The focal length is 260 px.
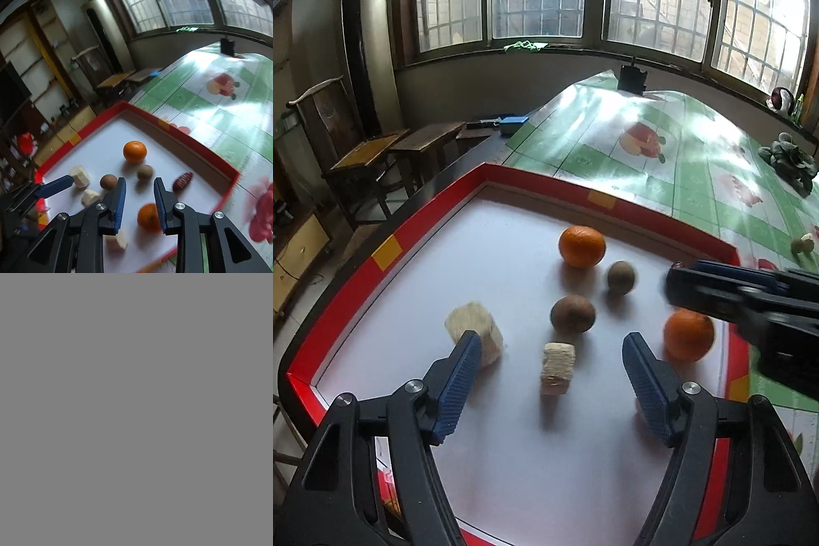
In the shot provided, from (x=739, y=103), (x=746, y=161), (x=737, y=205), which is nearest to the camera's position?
(x=737, y=205)

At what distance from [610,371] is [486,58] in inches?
65.32

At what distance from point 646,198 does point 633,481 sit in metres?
0.272

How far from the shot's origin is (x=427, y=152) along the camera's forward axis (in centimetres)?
103.5

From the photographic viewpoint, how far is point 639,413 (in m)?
0.127

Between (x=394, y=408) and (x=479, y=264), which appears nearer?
(x=394, y=408)

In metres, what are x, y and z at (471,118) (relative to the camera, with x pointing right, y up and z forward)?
(-0.480, 0.997, 1.408)

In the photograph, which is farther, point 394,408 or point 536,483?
point 536,483

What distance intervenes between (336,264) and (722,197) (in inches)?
67.66

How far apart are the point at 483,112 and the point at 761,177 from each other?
1.536 m

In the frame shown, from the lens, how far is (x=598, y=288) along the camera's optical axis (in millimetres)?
183

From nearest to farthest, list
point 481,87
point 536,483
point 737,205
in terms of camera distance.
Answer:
point 536,483 → point 737,205 → point 481,87

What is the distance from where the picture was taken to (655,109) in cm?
37.7

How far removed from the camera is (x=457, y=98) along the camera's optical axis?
1.321 metres

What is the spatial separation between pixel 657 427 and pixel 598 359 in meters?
0.080

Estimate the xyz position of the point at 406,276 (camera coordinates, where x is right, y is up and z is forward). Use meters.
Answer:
(-0.111, -0.002, 0.185)

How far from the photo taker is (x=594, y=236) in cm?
17.9

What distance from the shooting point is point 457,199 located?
23.1cm

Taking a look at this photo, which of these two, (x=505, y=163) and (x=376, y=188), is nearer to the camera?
(x=505, y=163)

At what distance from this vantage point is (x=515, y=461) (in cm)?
11.0

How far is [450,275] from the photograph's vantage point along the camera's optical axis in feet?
0.615

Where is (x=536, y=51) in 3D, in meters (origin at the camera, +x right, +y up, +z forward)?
(-0.058, 1.177, 1.004)

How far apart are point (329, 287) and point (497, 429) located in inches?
7.85
